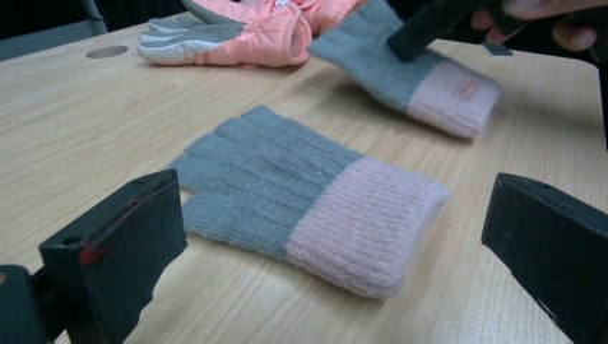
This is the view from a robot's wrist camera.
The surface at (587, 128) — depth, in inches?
about 9.1 in
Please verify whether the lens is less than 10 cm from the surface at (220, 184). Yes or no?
no
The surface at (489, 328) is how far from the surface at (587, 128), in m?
about 0.201 m
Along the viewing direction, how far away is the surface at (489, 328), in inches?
about 4.8 in
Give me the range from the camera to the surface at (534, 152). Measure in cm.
about 21.1 cm
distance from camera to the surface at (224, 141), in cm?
about 21.6 cm
